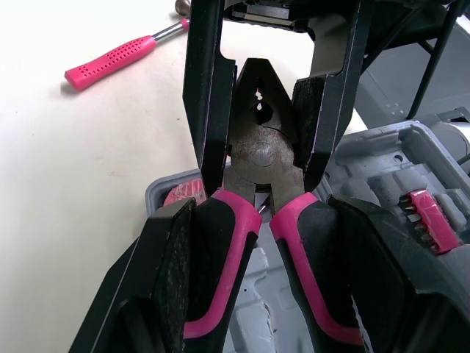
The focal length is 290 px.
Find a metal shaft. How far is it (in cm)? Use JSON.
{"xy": [168, 31], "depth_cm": 33.1}
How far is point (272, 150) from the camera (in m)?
0.095
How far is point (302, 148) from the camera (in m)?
0.096
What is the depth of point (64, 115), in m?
0.272
